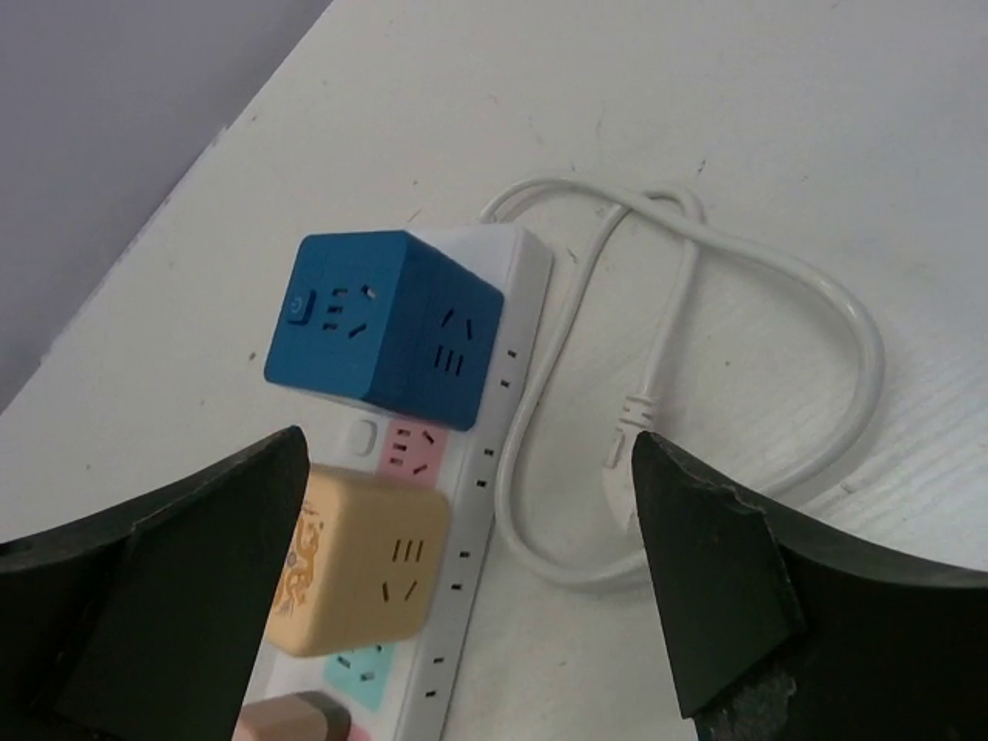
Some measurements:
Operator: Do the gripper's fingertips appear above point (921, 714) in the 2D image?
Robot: yes
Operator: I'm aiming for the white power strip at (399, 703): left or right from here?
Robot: left
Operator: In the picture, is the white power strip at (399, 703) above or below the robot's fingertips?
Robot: below
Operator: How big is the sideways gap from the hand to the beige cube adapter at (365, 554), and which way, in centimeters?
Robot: left 3.6 cm
